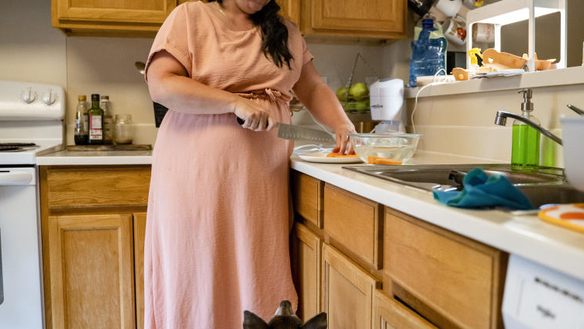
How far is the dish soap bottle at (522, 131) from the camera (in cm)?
132.9
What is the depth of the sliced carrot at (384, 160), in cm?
141.4
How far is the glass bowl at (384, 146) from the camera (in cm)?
145.8
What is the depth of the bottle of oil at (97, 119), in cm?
225.0
